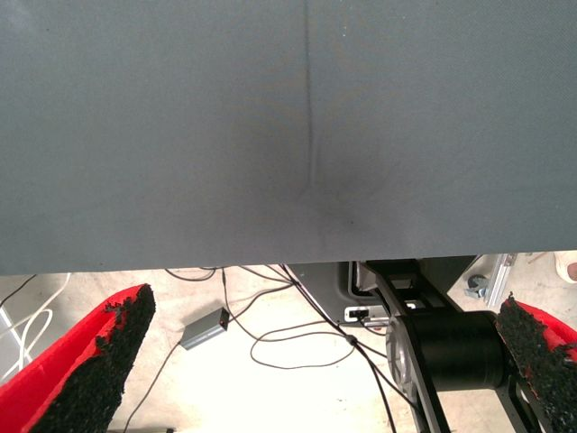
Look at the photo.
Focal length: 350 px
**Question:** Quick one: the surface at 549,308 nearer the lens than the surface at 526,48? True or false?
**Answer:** False

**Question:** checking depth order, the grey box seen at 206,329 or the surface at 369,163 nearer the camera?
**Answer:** The surface at 369,163, it seems.

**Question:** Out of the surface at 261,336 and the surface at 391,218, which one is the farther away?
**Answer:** I think the surface at 261,336.

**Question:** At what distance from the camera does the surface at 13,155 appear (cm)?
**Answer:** 24.1 cm.

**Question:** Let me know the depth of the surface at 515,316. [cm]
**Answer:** 9.0 cm or so.

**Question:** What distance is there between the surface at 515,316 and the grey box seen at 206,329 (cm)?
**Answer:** About 111.4 cm, straight-line.

